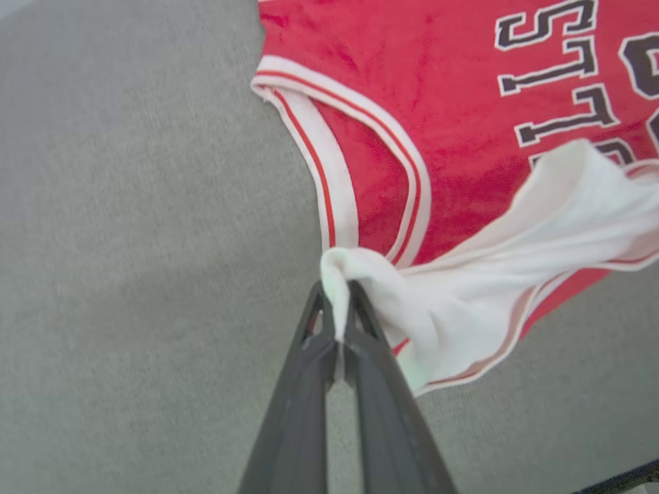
distance from camera to the spot at (x=256, y=81)?
A) 12.0 centimeters
B) 21.7 centimeters
B
How far does the camera sit from the spot at (x=110, y=328)?
A) 12.2 centimeters
B) 22.1 centimeters
C) 6.7 centimeters
B
Guess how far the spot at (x=129, y=300) is from the lens.
A) 22.1 centimeters
B) 7.8 centimeters
C) 11.1 centimeters
D) 15.7 centimeters
A
Straight-line distance, the spot at (x=129, y=300) to the spot at (x=303, y=265)?
A) 11.7 centimeters
B) 3.5 centimeters
C) 21.4 centimeters
D) 6.4 centimeters
A
Let me know the depth of the spot at (x=567, y=306).
A) 91.6 centimeters
B) 32.3 centimeters
C) 54.4 centimeters
D) 19.2 centimeters
D
